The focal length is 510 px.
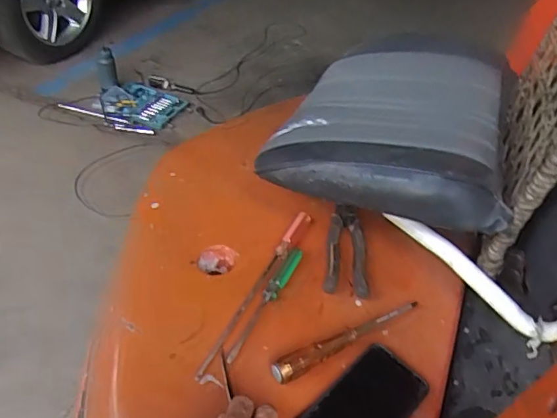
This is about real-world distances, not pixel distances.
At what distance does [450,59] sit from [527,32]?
0.210m

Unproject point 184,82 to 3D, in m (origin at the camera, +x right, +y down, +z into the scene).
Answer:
(-0.477, -0.644, 2.575)

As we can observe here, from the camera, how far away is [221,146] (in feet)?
2.798

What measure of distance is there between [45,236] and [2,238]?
145 millimetres

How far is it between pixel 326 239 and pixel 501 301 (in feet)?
0.775

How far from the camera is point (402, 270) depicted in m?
0.666

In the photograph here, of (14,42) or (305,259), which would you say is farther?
(14,42)

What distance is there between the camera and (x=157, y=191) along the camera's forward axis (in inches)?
31.90

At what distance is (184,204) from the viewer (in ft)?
2.488

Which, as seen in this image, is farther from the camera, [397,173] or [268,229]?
[268,229]

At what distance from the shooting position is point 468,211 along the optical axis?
53.6 cm

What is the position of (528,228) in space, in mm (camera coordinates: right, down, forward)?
(278, 22, 563)

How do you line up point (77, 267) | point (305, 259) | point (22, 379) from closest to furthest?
point (305, 259) < point (22, 379) < point (77, 267)

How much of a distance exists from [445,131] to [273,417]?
41.8 cm

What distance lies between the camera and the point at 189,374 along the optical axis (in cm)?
56.0

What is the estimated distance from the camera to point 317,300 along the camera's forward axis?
0.633 m

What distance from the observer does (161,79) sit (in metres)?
2.520

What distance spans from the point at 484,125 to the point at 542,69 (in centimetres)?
19.2

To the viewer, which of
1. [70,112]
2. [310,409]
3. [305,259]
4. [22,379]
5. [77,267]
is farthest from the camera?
[70,112]

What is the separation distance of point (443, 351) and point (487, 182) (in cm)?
20.7

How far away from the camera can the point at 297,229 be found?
0.704 metres

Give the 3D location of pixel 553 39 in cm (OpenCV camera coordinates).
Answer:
(40.5, -24.9, 74.5)
